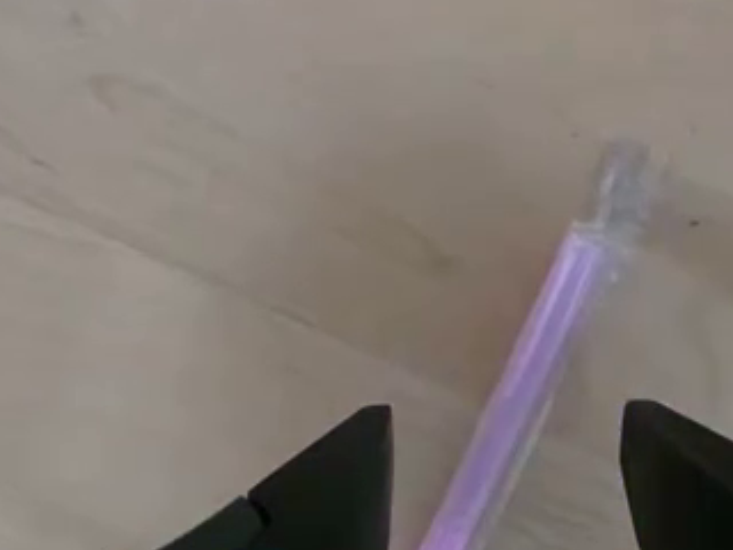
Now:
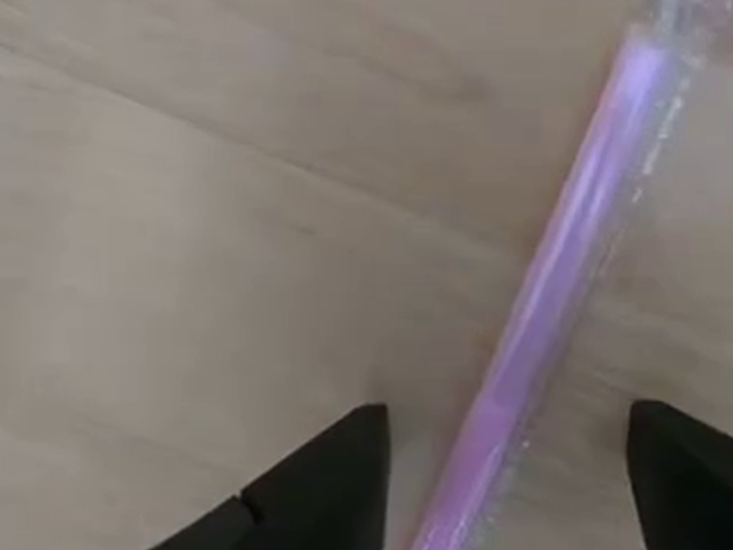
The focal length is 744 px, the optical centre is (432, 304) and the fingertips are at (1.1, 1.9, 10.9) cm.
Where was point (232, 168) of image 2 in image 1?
[233, 316]
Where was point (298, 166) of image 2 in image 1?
[289, 317]
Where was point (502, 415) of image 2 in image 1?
[464, 520]
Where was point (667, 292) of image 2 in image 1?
[599, 434]
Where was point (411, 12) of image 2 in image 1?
[392, 199]
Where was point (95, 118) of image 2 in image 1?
[118, 270]
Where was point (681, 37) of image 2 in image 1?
[613, 232]
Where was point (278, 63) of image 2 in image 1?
[277, 234]
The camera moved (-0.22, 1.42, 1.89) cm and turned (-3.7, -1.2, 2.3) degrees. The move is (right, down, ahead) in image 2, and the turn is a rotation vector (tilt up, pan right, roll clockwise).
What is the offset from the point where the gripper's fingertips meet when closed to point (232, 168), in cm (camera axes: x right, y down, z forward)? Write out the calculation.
Same point in image 1: (233, 316)
Lens distortion: small
Corrected for the turn = (233, 316) rotated by (3.7, 1.2, -2.3) degrees = (249, 276)
Parallax in y = 276 - 168 = 108 px
Pixels from centre = 276 - 304 = -28 px
Depth = (focal length * move down - pixels from centre * move ahead) / parallax = (744 * 1.42 - (-28) * 1.89) / 108 = (1056.48 - (-52.92)) / 108 = 1109.4 / 108 = 10.3 cm
Right of the camera = (x - centre x) * depth / focal length = (232 - 432) * 10.3 / 744 = -2.8 cm
Down from the camera = (y - centre y) * depth / focal length = (168 - 304) * 10.3 / 744 = -1.9 cm
Offset = (right, down, depth) - fingertips = (-2.8, -1.9, 10.3) - (1.1, 1.9, 10.9) = (-3.9, -3.8, -0.6) cm
Would the fingertips close on that exact spot? no
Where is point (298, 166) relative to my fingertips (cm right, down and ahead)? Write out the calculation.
Same point in image 1: (289, 317)
Lens distortion: small
Corrected for the turn = (289, 317) rotated by (3.7, 1.2, -2.3) degrees = (305, 274)
Parallax in y = 274 - 166 = 108 px
Pixels from centre = 274 - 304 = -30 px
Depth = (focal length * move down - pixels from centre * move ahead) / parallax = (744 * 1.42 - (-30) * 1.89) / 108 = (1056.48 - (-56.7)) / 108 = 1113.18 / 108 = 10.3 cm
Right of the camera = (x - centre x) * depth / focal length = (298 - 432) * 10.3 / 744 = -1.9 cm
Down from the camera = (y - centre y) * depth / focal length = (166 - 304) * 10.3 / 744 = -1.9 cm
Offset = (right, down, depth) - fingertips = (-1.9, -1.9, 10.3) - (1.1, 1.9, 10.9) = (-3.0, -3.8, -0.6) cm
Would the fingertips close on that exact spot? no
